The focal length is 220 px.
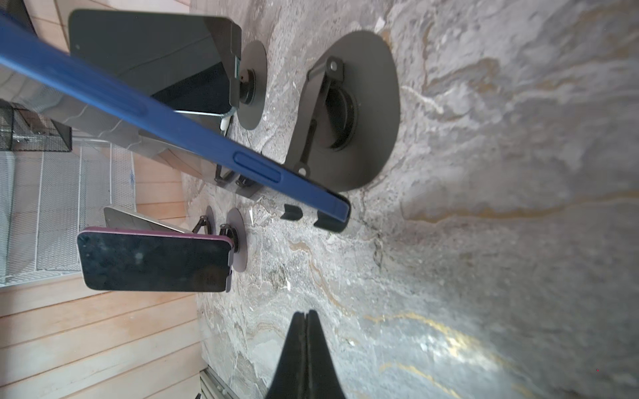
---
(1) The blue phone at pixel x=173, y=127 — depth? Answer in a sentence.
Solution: It's roughly 59 mm from the lens.
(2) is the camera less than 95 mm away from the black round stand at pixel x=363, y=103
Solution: no
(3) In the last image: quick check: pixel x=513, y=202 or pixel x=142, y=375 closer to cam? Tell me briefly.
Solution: Should be pixel x=513, y=202.
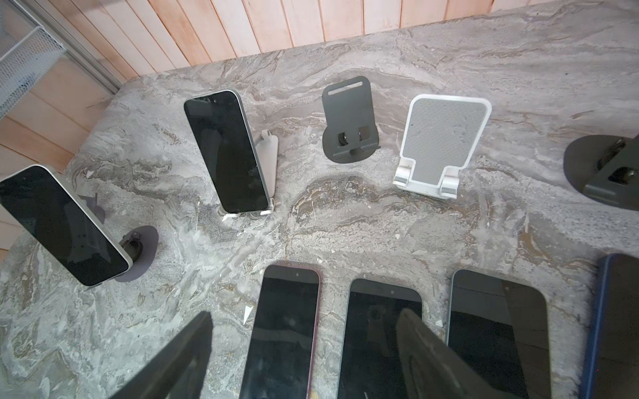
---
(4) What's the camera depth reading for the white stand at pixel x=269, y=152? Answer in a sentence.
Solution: That's 358 mm.
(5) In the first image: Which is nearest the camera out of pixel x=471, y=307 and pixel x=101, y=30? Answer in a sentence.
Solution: It looks like pixel x=471, y=307 is nearer.
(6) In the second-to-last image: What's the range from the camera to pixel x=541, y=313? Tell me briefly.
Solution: Roughly 69 mm.
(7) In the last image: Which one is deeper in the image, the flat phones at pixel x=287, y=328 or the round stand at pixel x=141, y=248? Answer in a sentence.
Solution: The round stand sits farther back.
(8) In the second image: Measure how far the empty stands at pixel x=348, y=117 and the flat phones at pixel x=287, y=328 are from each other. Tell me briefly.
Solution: Roughly 239 mm.
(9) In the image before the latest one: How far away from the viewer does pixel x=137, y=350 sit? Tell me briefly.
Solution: Looks like 629 mm.
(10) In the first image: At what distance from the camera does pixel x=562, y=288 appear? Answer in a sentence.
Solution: It's about 65 mm away.
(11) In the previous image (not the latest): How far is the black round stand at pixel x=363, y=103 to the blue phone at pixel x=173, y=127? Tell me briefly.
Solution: Close to 94 mm.
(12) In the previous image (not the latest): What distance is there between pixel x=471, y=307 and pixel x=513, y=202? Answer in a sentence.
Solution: It's about 39 mm.
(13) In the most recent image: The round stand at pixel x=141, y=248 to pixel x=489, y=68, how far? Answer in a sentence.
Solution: The distance is about 582 mm.
